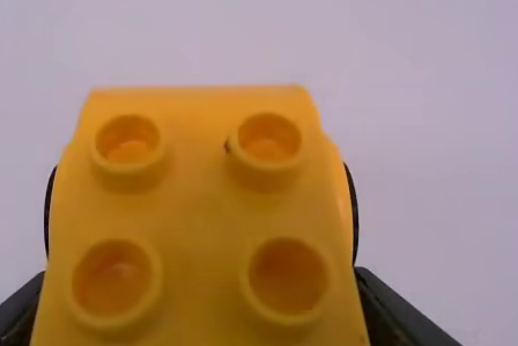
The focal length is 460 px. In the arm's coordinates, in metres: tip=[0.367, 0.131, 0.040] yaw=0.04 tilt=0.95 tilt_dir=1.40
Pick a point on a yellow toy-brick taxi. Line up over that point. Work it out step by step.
Yellow toy-brick taxi: at (201, 230)
Where the gripper would land: (205, 296)
Gap right in the picture ≈ -0.011 m
Gap up in the picture ≈ 0.004 m
Picture right, in the arm's axes = (cos(yaw), sin(yaw)) = (cos(0.04), sin(0.04)) = (0.999, 0.040)
Picture up, in the arm's axes = (-sin(yaw), cos(yaw)) = (-0.040, 0.999)
Move = gap right × picture right + gap up × picture up = -0.011 × (0.999, 0.040) + 0.004 × (-0.040, 0.999) = (-0.011, 0.004) m
Target = tip + move = (0.367, 0.131) + (-0.011, 0.004) = (0.356, 0.135) m
Distance to move = √((-0.011)² + 0.004²) = 0.012 m
Lined up already (within 0.02 m)? 0.012 < 0.02, so yes
